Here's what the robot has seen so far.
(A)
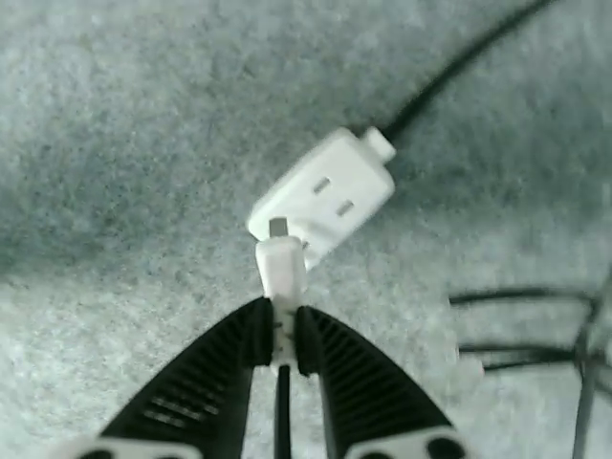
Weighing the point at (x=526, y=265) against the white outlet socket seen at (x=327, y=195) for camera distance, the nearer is the white outlet socket seen at (x=327, y=195).
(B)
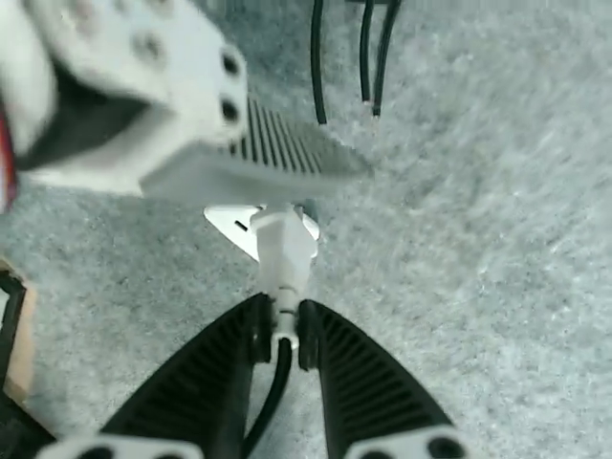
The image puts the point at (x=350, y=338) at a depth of 10.8 centimeters.
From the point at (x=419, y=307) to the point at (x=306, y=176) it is 13.0 centimeters.
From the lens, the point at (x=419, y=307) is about 22.1 centimeters away.
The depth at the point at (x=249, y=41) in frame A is 14.8 centimeters.
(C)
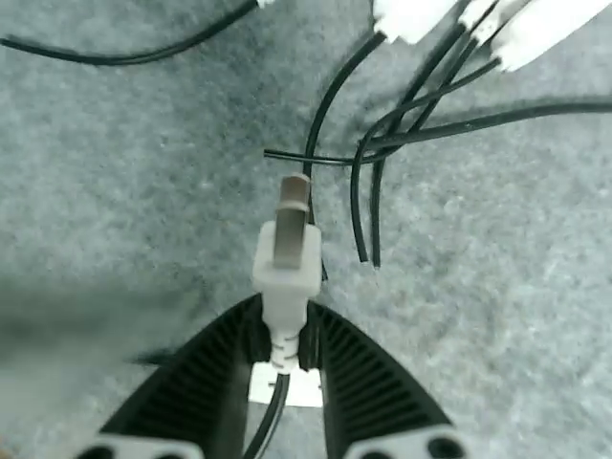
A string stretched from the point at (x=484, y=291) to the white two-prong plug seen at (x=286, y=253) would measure 14.4 centimeters.
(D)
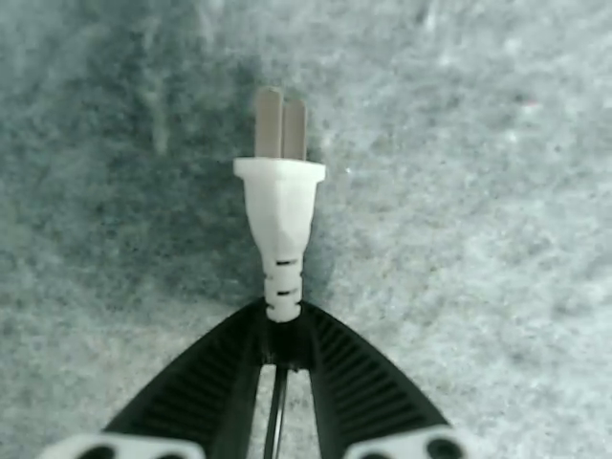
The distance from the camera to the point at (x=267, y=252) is 9.9 centimeters.
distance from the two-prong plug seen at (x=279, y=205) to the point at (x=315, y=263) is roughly 3.0 centimeters
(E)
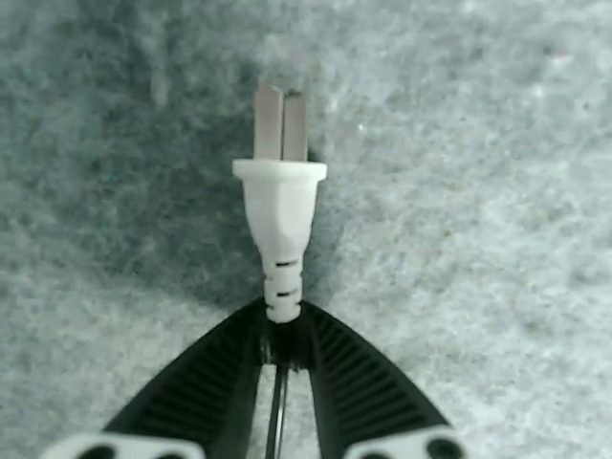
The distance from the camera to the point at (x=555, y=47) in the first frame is 15.2 centimeters.
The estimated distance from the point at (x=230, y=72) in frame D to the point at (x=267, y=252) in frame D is 4.7 centimeters.
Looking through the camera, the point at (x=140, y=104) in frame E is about 10.5 centimeters away.
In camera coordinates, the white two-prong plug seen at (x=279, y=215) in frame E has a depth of 9.3 centimeters.
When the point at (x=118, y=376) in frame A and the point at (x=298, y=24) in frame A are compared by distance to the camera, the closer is the point at (x=298, y=24) in frame A.
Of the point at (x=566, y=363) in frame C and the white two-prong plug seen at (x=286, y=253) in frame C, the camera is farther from the point at (x=566, y=363) in frame C.
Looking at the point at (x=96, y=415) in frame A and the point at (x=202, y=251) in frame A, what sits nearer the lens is the point at (x=202, y=251) in frame A.
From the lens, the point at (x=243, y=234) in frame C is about 20.3 centimeters away.
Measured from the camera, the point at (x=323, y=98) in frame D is 11.0 centimeters away.
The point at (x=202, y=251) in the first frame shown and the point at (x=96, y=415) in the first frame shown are 11.4 centimeters apart.
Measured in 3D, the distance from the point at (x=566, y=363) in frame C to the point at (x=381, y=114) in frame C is 14.7 centimeters.
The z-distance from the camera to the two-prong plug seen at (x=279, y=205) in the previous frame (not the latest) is 9.2 centimeters.
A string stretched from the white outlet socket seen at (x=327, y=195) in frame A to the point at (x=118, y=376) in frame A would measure 14.2 centimeters.
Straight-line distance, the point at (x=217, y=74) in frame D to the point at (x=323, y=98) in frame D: 2.7 centimeters.
